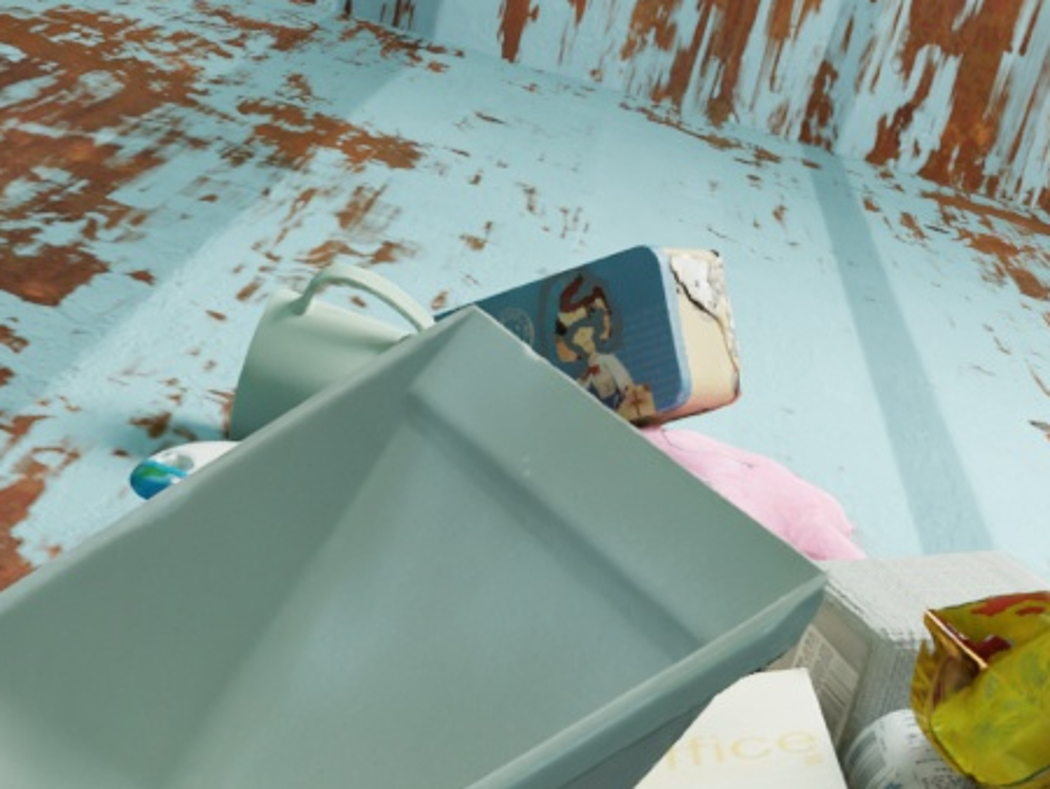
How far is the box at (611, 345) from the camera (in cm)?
112.4
